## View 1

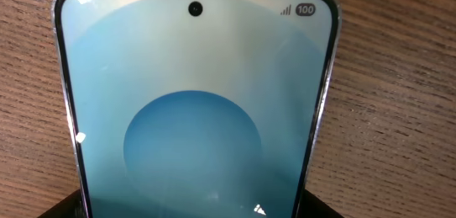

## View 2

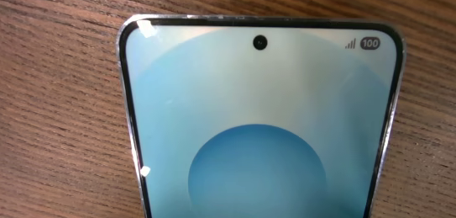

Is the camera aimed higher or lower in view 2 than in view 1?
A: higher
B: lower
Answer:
A
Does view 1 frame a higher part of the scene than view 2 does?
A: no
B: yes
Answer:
A
